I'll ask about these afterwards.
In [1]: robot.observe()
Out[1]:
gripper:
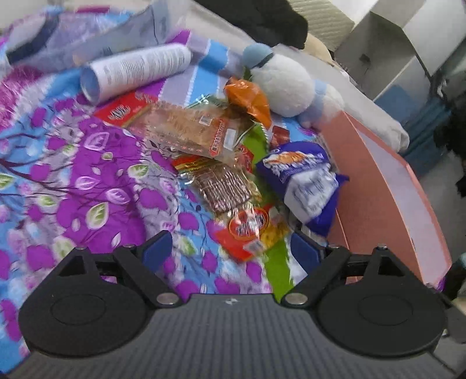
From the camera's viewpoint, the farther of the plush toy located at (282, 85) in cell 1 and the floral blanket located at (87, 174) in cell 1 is the plush toy.
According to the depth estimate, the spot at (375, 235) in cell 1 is 223 millimetres from the camera.
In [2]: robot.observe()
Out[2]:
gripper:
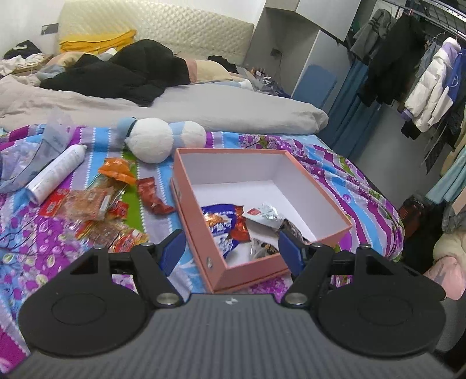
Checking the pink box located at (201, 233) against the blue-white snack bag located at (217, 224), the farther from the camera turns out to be the blue-white snack bag.
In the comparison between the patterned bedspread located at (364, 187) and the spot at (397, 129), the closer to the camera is the patterned bedspread located at (364, 187).
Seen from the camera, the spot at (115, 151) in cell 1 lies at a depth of 195 millimetres.
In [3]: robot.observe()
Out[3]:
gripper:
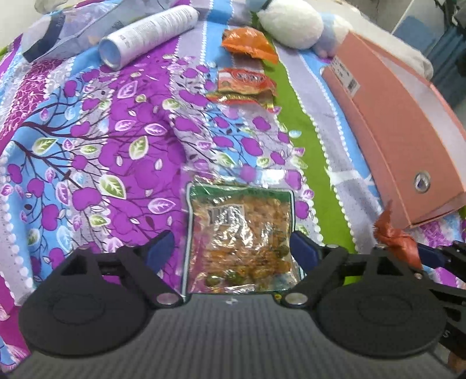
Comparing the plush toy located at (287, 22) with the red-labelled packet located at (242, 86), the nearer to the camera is the red-labelled packet.
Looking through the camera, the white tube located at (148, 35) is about 251 millimetres away.
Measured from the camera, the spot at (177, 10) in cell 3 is 286 millimetres away.
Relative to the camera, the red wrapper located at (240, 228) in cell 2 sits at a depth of 474 millimetres.
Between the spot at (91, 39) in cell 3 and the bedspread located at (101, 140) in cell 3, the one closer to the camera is the bedspread located at (101, 140) in cell 3.
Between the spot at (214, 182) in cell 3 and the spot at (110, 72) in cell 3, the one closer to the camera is the spot at (214, 182) in cell 3.
